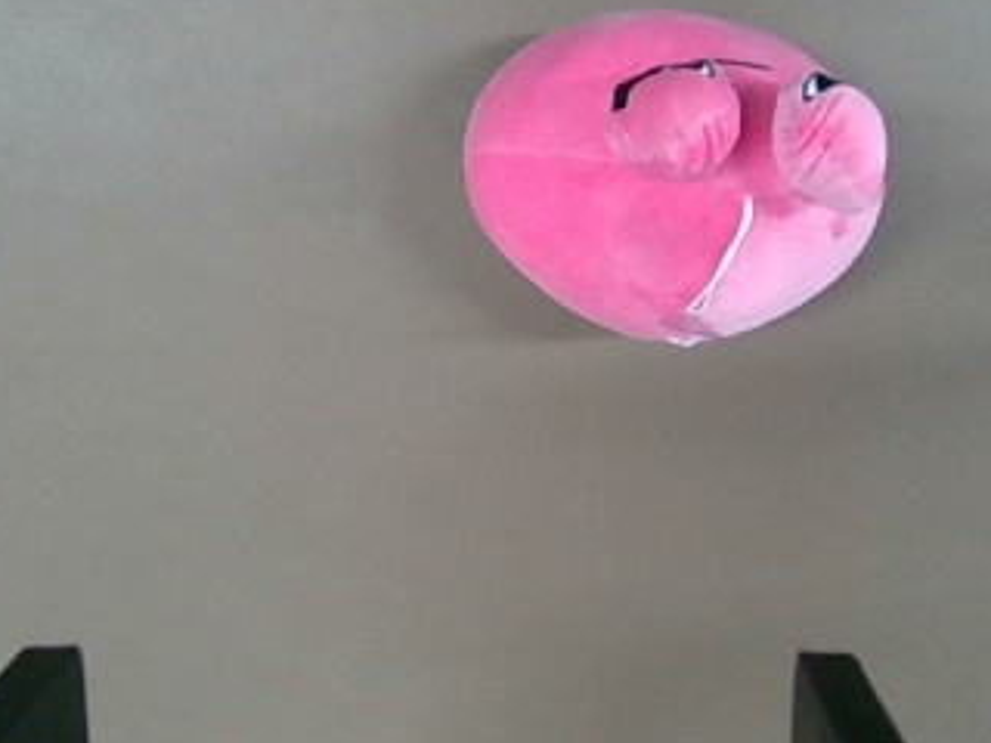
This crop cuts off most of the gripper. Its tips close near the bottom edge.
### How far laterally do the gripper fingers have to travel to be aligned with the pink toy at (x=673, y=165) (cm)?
Right 6.8 cm.

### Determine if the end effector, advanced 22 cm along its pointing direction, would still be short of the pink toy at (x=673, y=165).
Yes.

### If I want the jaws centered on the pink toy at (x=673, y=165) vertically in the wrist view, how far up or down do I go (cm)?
Up 7.6 cm.

